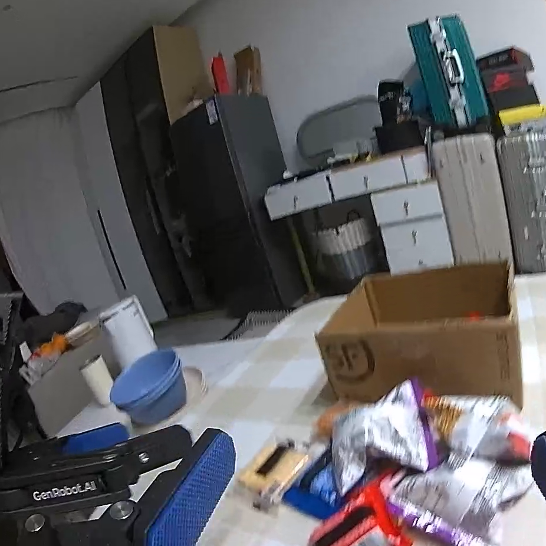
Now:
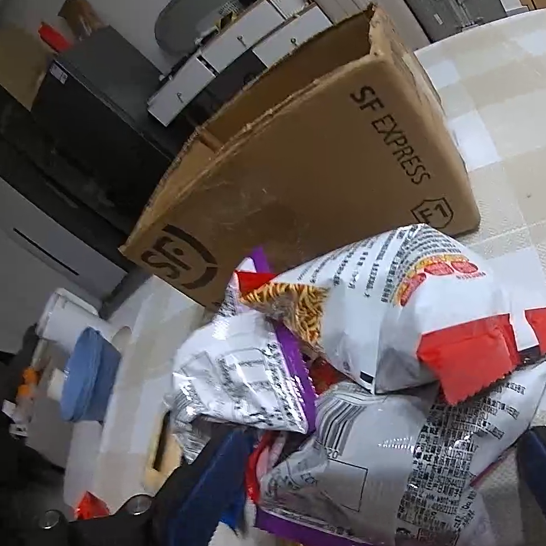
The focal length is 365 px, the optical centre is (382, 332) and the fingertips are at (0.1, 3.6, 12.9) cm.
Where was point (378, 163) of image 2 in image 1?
[490, 365]
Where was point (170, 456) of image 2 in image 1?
[285, 469]
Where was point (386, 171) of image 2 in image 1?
[491, 369]
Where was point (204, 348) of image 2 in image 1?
[387, 415]
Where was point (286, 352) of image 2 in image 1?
[424, 430]
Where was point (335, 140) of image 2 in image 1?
[478, 348]
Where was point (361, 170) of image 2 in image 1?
[482, 366]
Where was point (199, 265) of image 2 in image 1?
[360, 368]
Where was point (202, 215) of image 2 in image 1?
[386, 345]
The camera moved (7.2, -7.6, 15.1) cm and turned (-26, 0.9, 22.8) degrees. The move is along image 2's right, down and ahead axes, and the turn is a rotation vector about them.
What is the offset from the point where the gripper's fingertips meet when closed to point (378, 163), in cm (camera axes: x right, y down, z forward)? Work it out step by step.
In image 1: (490, 365)
Lens distortion: too large to triangulate
Depth by eye: about 14.5 cm
Right of the camera: about -0.2 cm
Down from the camera: about -7.3 cm
From the fingertips = (right, down, depth) - fingertips = (-0.2, -7.3, 14.5) - (0.1, 3.6, 12.9) = (-0.3, -10.9, 1.6) cm
If I closed now, would that point be between the fingertips? no
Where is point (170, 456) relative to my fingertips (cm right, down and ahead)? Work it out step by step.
In image 1: (285, 469)
Lens distortion: too large to triangulate
Depth by eye: about 20.2 cm
Right of the camera: about -14.1 cm
Down from the camera: about 8.3 cm
From the fingertips = (right, down, depth) - fingertips = (-14.1, 8.3, 20.2) - (0.1, 3.6, 12.9) = (-14.2, 4.7, 7.3) cm
If I closed now, would that point be between the fingertips? no
